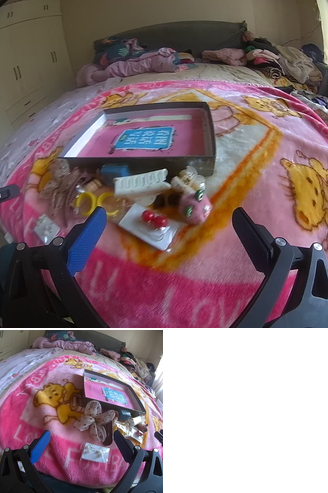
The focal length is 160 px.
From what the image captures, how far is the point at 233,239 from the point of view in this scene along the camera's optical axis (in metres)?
0.16

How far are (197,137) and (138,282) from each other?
0.28 metres

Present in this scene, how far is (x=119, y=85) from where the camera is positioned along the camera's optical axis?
972 mm

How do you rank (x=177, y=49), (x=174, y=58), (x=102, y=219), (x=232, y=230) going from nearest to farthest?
(x=102, y=219) → (x=232, y=230) → (x=174, y=58) → (x=177, y=49)

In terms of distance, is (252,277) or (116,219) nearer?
(252,277)

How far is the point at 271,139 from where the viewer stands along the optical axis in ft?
0.91

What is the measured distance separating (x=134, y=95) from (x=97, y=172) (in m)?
0.49

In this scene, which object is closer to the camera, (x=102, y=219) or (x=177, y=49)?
(x=102, y=219)

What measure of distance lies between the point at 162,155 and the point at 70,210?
0.631 feet

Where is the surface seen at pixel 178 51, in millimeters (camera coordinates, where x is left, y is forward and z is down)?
(-175, 1598, -1439)

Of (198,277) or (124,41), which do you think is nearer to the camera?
(198,277)

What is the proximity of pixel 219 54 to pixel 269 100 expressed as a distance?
1186 mm

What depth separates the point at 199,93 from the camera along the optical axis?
0.54 metres

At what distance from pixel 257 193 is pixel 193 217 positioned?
0.10 meters

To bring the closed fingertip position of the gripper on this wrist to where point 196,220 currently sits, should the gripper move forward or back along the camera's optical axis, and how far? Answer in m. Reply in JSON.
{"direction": "forward", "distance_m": 0.045}

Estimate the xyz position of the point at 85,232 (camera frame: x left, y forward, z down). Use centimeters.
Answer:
(4.8, 7.9, 4.1)

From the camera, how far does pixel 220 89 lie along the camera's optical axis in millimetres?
573

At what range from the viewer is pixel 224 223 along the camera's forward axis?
172 millimetres

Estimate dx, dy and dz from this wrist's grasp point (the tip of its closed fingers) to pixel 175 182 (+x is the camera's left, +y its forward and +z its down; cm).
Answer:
(-0.9, 7.6, -1.3)

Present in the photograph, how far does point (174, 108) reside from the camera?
1.300ft

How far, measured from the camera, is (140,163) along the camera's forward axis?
0.765 ft

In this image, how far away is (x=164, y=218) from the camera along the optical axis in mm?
177

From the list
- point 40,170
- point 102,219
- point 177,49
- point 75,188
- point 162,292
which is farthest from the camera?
point 177,49

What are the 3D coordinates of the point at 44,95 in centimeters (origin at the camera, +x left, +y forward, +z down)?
(191.2, 173.7, -108.6)

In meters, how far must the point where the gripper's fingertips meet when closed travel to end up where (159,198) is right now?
0.09

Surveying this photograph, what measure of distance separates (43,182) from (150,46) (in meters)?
2.09

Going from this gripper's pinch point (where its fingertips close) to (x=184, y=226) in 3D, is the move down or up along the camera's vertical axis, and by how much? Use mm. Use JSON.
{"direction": "down", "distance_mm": 40}
